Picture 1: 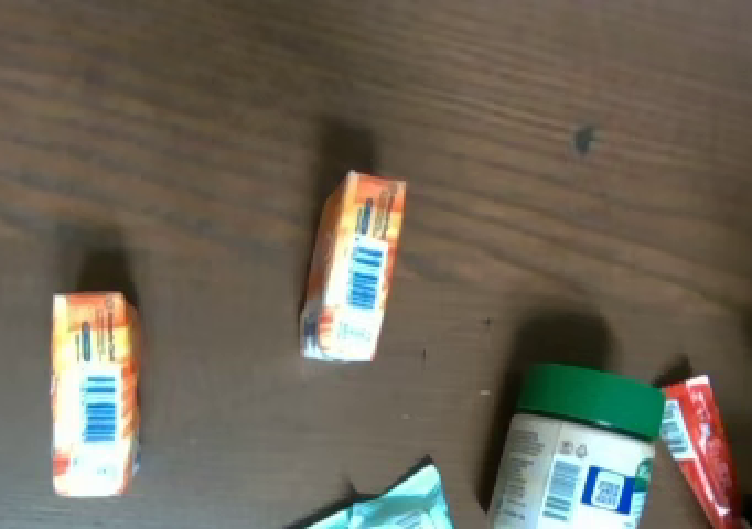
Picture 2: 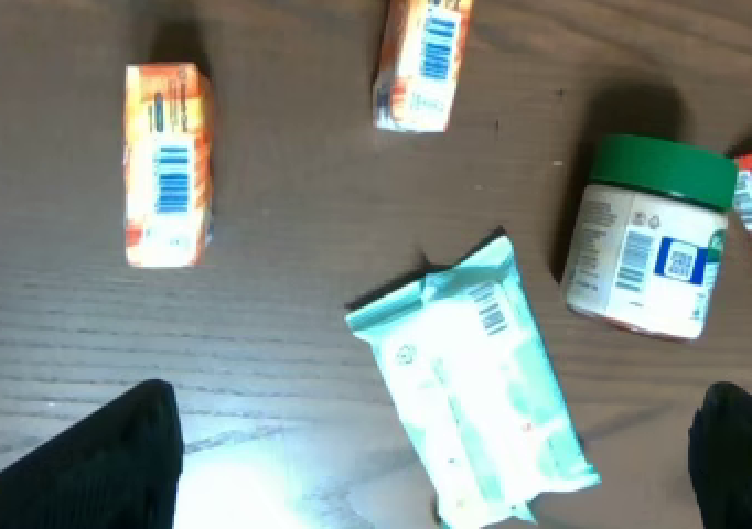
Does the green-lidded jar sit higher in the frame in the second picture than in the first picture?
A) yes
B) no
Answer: A
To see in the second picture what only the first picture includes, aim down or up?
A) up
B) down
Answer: A
